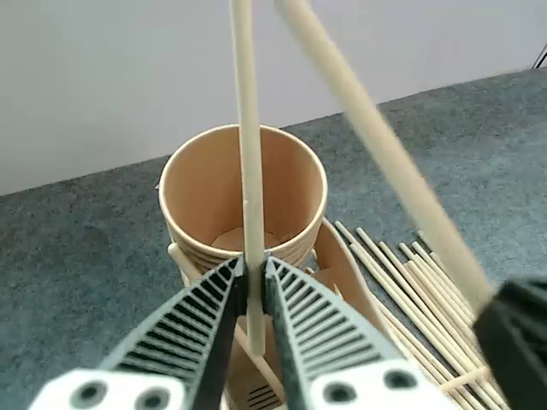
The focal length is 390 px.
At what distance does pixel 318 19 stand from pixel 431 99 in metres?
0.217

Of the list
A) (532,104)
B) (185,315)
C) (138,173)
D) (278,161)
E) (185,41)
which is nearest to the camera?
(185,315)

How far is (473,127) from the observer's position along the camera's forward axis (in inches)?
19.21

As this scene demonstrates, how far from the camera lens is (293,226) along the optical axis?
0.232 metres

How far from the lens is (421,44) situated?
47.5cm

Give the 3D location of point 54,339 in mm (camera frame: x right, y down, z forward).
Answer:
(-174, 107, 308)

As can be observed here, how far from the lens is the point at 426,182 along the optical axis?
0.425m

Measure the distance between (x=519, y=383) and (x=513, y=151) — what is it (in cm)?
46.5

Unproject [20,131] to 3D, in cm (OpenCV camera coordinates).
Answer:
(-24.0, -7.0, 36.7)

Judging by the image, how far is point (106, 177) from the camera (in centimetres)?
42.5

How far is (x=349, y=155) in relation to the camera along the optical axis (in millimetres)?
452

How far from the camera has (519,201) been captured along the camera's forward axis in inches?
16.07

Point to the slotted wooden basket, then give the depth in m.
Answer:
(344, 273), 0.189 m

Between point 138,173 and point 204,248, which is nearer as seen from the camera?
point 204,248

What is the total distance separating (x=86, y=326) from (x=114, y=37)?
24.8cm

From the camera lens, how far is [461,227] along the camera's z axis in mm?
385

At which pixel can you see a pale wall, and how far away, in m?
(129, 76), 0.370 m

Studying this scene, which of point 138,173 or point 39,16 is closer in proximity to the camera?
point 39,16

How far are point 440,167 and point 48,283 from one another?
16.37 inches
